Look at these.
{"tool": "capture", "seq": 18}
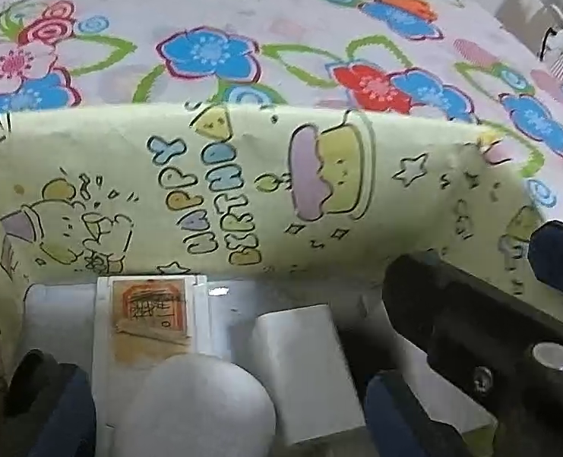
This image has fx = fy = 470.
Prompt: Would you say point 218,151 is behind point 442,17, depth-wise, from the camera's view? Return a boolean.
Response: False

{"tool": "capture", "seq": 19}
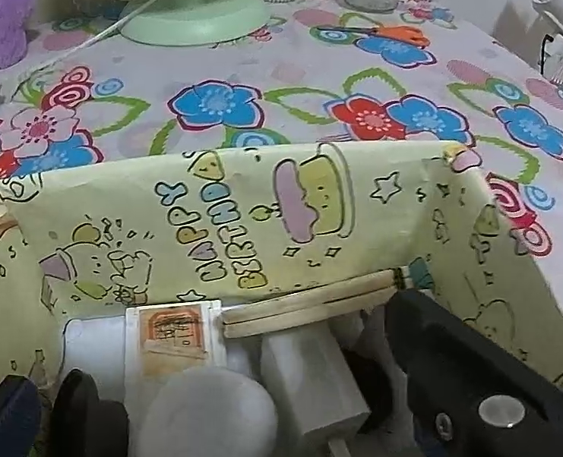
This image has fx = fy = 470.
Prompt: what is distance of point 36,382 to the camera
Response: 16.2 cm.

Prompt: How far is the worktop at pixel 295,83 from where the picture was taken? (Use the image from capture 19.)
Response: 39.6 cm.

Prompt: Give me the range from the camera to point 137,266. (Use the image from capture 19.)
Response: 18.7 cm.

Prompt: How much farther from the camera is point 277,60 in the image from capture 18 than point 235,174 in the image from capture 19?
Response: 16.5 cm.

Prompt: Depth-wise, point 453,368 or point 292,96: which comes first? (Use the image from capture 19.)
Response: Point 453,368.

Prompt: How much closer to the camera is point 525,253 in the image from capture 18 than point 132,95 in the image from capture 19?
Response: 23.7 cm.

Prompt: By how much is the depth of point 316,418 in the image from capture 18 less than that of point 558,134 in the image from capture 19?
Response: 25.0 cm.

